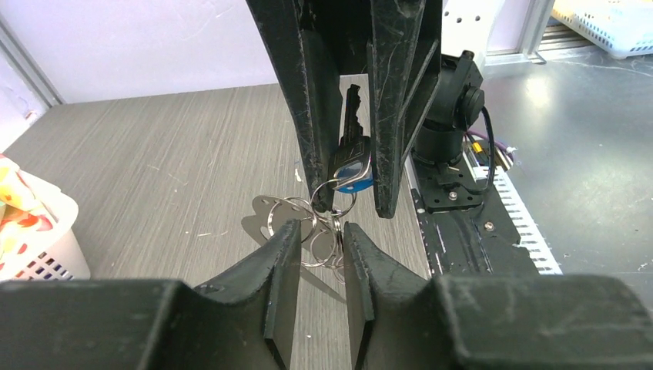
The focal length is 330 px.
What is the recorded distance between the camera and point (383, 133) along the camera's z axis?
122 mm

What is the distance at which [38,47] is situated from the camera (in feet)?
2.149

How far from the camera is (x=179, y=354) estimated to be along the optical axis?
37 millimetres

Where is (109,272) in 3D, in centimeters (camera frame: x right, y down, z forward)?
(-25.6, 10.1, 38.9)

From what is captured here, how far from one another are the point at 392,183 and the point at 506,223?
0.316 metres

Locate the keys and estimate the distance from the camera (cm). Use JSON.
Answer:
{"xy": [350, 150], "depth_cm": 14.2}

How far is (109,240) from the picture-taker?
423 millimetres

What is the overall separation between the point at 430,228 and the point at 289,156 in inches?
9.23

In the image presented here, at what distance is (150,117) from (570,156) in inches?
27.64

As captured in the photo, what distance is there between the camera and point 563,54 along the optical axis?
64.3cm

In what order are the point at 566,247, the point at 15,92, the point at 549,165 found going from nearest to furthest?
the point at 566,247 → the point at 549,165 → the point at 15,92

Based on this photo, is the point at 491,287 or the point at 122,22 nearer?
the point at 491,287

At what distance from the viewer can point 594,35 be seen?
0.635 metres

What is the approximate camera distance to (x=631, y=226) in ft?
1.195

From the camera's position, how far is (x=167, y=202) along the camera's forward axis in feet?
1.526

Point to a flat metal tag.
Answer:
(289, 212)

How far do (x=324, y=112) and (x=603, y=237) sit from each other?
15.09 inches

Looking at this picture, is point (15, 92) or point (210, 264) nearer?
point (210, 264)

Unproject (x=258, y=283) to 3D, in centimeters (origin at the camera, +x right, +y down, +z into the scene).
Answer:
(-1.6, 2.2, 7.7)

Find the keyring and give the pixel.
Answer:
(324, 240)
